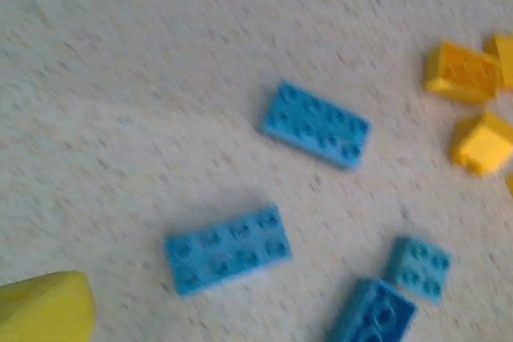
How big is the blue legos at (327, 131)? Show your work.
True size ≈ 6.4 cm
Edge pixels: (268, 104), (364, 149)
Apparent size = √((364 - 268)² + (149 - 104)²) = 106 px
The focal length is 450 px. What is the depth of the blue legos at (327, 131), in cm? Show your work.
Depth = focal length · true size / apparent size = 450 · 6.4 / 106 = 27.2 cm
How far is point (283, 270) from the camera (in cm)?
26.4
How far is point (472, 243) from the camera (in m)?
0.307
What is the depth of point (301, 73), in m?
0.296
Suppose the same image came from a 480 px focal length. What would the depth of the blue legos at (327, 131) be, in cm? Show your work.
Depth = focal length · true size / apparent size = 480 · 6.4 / 106 = 29.0 cm
